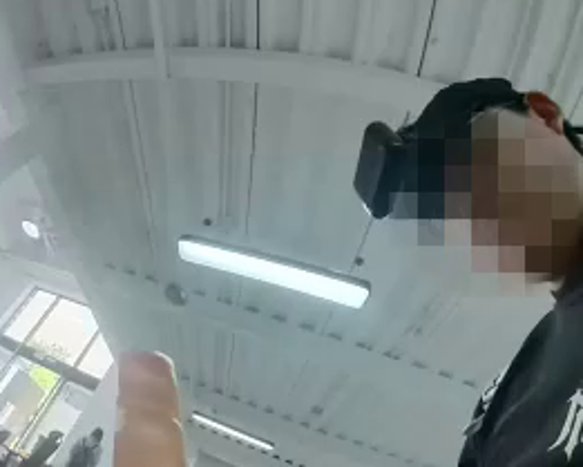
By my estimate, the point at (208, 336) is 3.1 m from the camera.
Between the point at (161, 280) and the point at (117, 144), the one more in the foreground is the point at (117, 144).
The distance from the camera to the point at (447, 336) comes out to 2.4 m.
